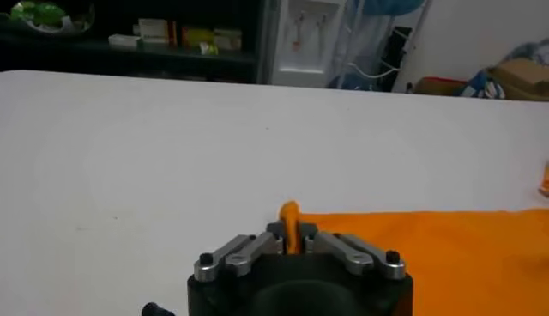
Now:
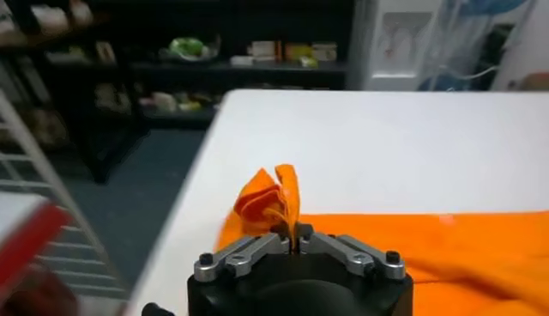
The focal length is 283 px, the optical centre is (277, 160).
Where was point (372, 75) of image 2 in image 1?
[279, 69]
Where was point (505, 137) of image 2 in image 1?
[418, 159]
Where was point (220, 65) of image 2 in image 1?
[94, 44]
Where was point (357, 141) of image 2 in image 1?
[198, 170]
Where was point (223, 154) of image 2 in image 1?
out of view
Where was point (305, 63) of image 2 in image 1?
[204, 50]
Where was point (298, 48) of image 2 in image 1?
[196, 32]
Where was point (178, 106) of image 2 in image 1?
hidden
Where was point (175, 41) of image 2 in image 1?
[19, 4]
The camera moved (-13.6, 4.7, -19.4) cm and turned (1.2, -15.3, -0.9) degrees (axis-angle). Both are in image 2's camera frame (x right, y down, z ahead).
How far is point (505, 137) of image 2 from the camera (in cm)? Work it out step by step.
Match in image 1: (418, 159)
Lens distortion: small
Without the rotation = (418, 159) rotated by (-1.2, 15.3, 0.9) degrees = (530, 169)
Disparity in y = 169 - 137 = 32 px
Pixels from centre = 169 - 160 = 9 px
Depth = (focal length * move down - pixels from centre * move ahead) / disparity = (283 * 4.7 - 9 * (-19.4)) / 32 = (1330.1 - (-174.6)) / 32 = 1504.7 / 32 = 47.0 cm
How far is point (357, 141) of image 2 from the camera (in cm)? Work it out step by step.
Match in image 1: (198, 170)
Lens distortion: small
Without the rotation = (198, 170) rotated by (-1.2, 15.3, 0.9) degrees = (275, 175)
Disparity in x = 275 - 357 = -82 px
Pixels from centre = 275 - 277 = -2 px
Depth = (focal length * move right - pixels from centre * move ahead) / disparity = (283 * (-13.6) - (-2) * (-19.4)) / (-82) = (-3848.8 - 38.8) / (-82) = -3887.6 / (-82) = 47.4 cm
